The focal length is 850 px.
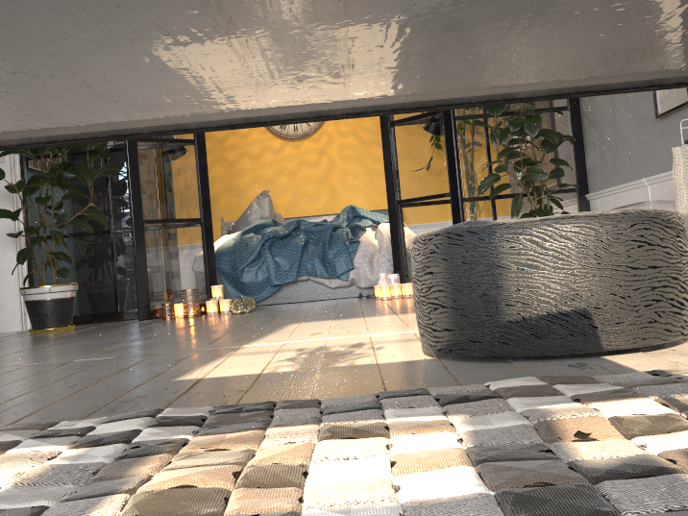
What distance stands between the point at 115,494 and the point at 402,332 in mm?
2159

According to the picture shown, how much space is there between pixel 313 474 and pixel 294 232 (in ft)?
18.4

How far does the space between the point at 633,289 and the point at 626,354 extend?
0.16 m

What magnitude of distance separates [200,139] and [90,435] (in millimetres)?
4708

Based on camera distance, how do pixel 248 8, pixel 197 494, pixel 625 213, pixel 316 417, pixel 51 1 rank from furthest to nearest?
pixel 625 213
pixel 316 417
pixel 197 494
pixel 248 8
pixel 51 1

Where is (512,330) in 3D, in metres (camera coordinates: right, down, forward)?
(0.40, 0.17, 2.03)

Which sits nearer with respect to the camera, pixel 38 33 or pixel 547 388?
pixel 38 33

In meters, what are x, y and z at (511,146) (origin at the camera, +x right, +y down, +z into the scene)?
(1.18, -0.79, 5.99)

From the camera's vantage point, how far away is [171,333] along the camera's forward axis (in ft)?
13.7

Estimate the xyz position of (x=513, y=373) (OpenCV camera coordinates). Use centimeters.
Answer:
(37, 25, 189)

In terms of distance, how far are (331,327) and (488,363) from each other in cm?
166

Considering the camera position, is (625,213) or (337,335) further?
(337,335)

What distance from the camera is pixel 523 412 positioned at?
1.33 meters

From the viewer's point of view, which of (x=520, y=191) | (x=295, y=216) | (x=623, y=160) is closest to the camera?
(x=623, y=160)

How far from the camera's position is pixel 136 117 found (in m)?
0.94

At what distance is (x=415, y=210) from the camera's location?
5838 mm

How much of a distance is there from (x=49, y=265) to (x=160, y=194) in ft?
2.84

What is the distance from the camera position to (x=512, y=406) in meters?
1.40

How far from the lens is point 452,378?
74.6 inches

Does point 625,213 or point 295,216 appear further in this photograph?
point 295,216

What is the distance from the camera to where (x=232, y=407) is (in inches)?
63.4

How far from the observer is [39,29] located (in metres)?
0.58

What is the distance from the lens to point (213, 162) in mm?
8655
